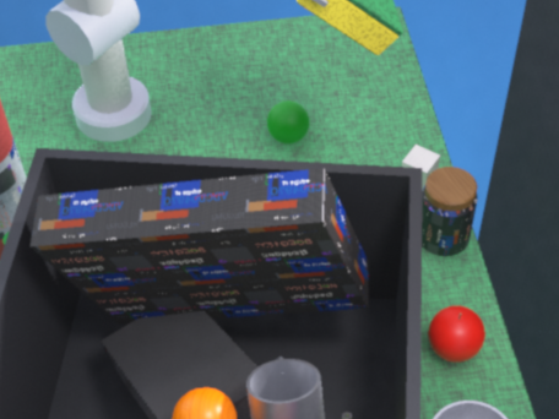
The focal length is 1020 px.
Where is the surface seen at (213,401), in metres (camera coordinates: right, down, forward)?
(-0.058, 0.168, 0.892)

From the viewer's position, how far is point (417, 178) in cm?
103.5

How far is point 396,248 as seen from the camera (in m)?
1.13

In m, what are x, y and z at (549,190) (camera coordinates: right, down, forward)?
(0.422, -0.030, 1.582)

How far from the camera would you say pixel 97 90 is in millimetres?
1342

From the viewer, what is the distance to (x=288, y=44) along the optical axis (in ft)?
4.95

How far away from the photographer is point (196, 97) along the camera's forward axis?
144.0 cm

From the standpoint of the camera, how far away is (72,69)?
4.866ft

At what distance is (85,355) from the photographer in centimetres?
116.4

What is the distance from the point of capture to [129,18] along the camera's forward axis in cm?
128.6

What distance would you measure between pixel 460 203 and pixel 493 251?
0.81m
